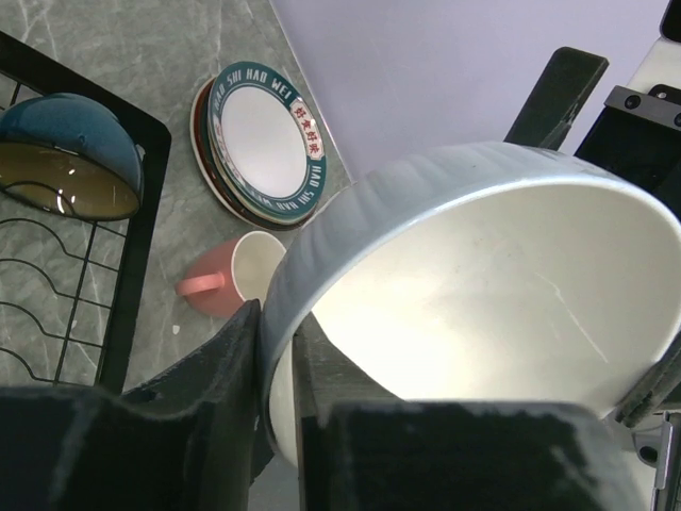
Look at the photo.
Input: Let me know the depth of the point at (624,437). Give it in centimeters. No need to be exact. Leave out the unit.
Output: 80
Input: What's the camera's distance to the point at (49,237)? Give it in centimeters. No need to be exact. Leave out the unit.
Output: 39
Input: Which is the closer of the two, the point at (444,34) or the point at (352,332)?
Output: point at (352,332)
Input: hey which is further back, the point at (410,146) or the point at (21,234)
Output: point at (410,146)
